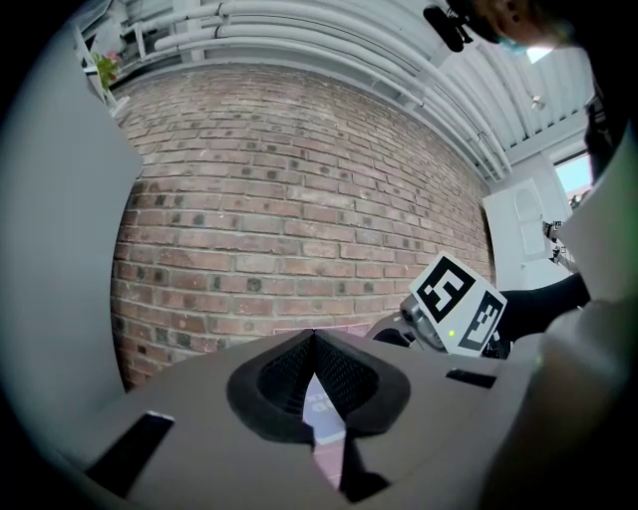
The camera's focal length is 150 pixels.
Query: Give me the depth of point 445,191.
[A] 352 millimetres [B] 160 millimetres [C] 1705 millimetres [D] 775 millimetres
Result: [D] 775 millimetres
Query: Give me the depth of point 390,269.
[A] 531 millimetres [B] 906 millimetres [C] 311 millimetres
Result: [A] 531 millimetres
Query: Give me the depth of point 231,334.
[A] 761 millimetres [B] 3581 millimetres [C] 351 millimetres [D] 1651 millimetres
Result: [C] 351 millimetres
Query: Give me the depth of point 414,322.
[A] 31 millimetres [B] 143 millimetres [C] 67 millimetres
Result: [B] 143 millimetres
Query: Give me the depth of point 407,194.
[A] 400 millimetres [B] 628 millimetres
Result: [B] 628 millimetres
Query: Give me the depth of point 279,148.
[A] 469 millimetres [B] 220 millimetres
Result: [A] 469 millimetres
